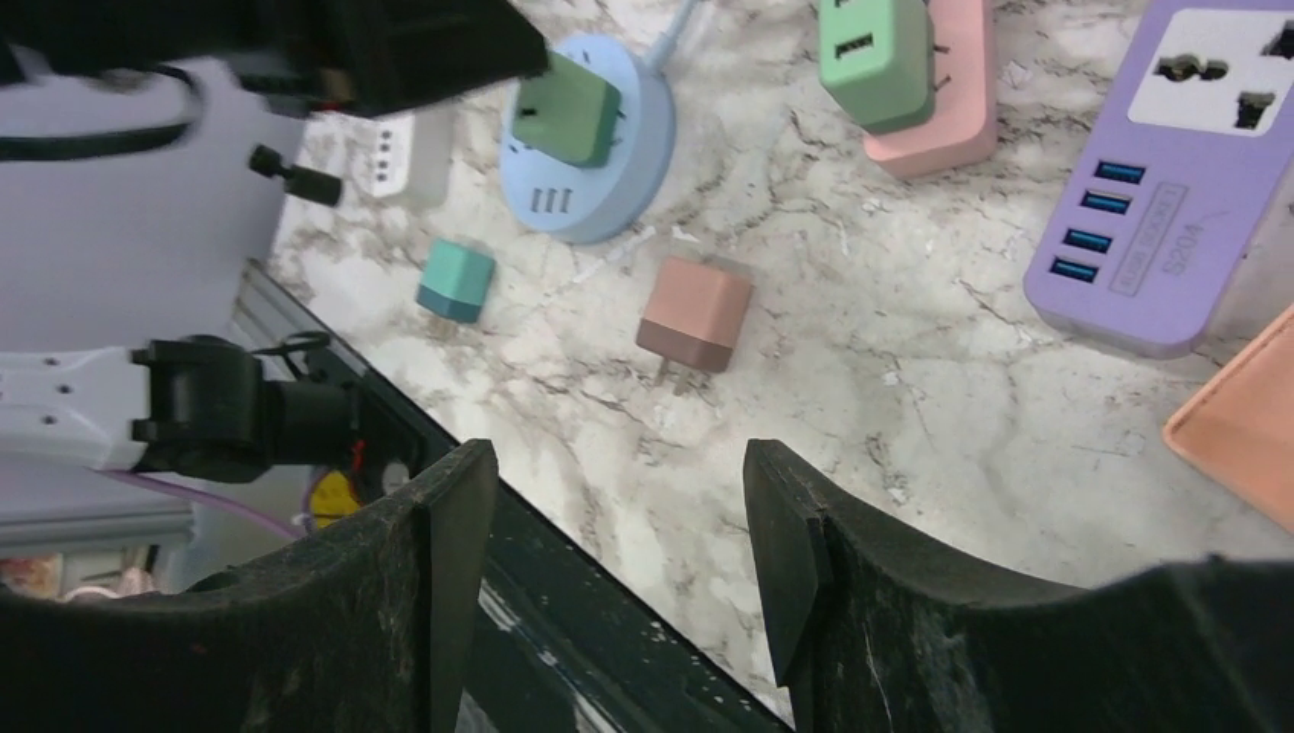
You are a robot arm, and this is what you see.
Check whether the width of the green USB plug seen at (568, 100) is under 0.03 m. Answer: No
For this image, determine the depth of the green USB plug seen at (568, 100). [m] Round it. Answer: 0.31 m
